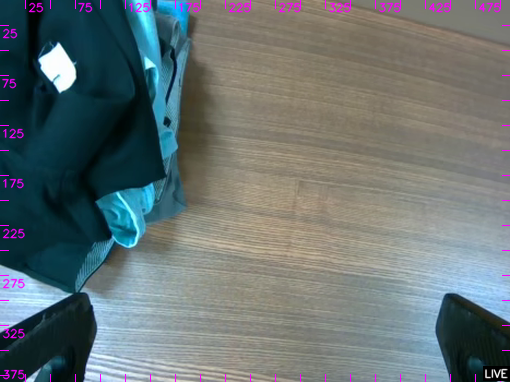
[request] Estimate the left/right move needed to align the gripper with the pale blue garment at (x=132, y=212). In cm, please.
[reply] left 12.0 cm
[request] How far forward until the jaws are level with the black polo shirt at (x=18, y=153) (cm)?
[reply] roughly 17.8 cm
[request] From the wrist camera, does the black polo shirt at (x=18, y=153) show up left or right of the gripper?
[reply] left
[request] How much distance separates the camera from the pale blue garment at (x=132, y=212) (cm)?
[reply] roughly 31.1 cm
